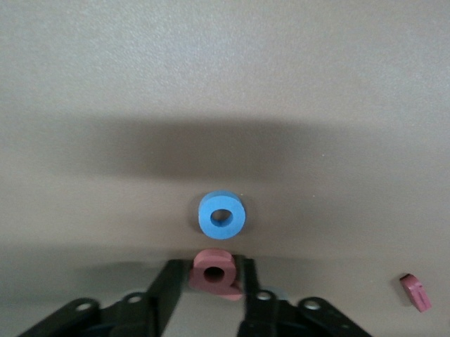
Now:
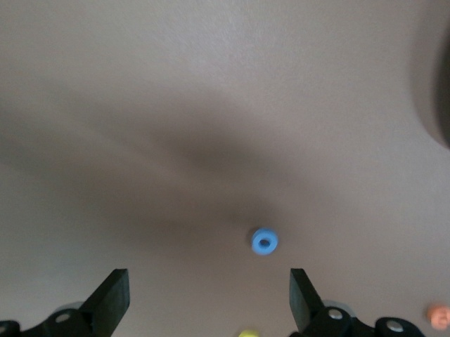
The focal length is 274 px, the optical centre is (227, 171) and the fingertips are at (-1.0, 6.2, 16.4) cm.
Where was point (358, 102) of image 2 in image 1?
out of view
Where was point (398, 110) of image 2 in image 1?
out of view
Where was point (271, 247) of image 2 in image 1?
[235, 224]
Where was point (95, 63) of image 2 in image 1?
out of view
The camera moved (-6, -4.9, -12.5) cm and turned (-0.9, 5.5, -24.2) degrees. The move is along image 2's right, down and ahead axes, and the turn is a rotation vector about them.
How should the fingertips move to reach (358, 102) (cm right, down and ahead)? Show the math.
Same point in image 1: out of view, so can't triangulate
Estimated depth ≈ 23.3 cm
Right of the camera ≈ 11.3 cm
Down from the camera ≈ -5.9 cm
Offset = (right, down, depth) - fingertips = (11.3, -5.9, 23.3) - (-1.0, 6.2, 16.4) = (12.3, -12.1, 6.9) cm
If I closed now, would that point be between the fingertips? no
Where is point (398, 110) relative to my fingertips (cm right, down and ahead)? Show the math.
Same point in image 1: out of view, so can't triangulate
Estimated depth ≈ 23.7 cm
Right of the camera ≈ 15.0 cm
Down from the camera ≈ -5.4 cm
Offset = (right, down, depth) - fingertips = (15.0, -5.4, 23.7) - (-1.0, 6.2, 16.4) = (16.0, -11.6, 7.3) cm
If I closed now, would that point be between the fingertips? no
